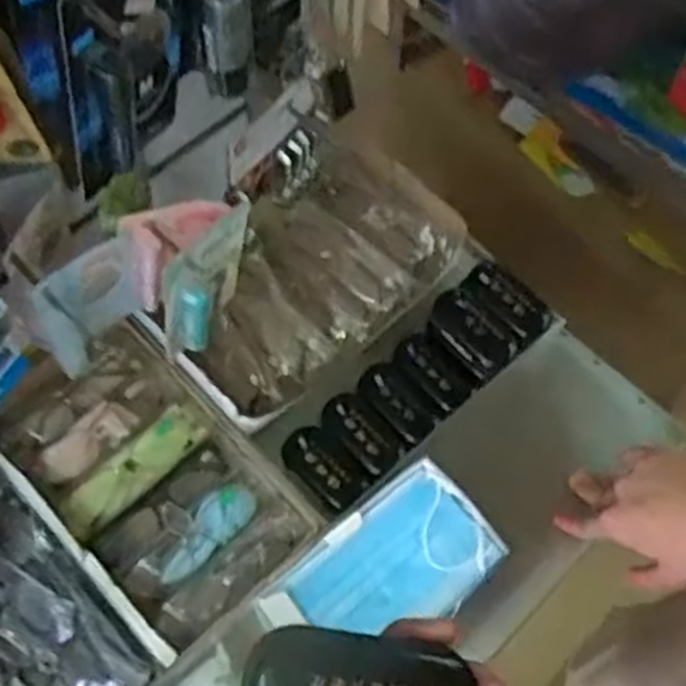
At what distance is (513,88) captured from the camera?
1.73 metres

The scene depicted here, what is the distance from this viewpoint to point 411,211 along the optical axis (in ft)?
2.70

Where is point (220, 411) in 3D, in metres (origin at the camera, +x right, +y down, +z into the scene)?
(-0.102, 0.057, 0.705)

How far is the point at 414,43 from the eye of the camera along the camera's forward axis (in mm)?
2103

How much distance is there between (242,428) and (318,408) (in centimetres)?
9.9

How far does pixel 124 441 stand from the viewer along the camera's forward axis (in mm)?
750

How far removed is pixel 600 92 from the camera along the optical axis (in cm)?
178.8

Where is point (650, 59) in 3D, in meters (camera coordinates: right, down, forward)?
(0.601, -0.554, 1.664)

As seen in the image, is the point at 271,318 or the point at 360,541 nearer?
the point at 360,541

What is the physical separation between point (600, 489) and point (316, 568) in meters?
0.26

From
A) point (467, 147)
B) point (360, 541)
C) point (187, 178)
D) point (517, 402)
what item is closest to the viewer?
point (360, 541)

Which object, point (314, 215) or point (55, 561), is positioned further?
point (314, 215)

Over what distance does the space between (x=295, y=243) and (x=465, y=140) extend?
4.367ft

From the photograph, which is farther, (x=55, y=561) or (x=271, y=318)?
(x=271, y=318)

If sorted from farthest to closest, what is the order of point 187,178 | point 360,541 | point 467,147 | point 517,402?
point 467,147
point 517,402
point 187,178
point 360,541

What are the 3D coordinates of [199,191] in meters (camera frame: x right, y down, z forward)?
(-0.129, -0.136, 0.762)

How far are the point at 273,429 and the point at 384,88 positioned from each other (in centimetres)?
141.6

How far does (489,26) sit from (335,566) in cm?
138.7

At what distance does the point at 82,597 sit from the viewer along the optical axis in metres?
0.66

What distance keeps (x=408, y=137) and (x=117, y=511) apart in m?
1.57

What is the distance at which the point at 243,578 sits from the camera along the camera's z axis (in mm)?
685

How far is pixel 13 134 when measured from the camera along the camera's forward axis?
1.579 ft

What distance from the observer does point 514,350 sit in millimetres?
755
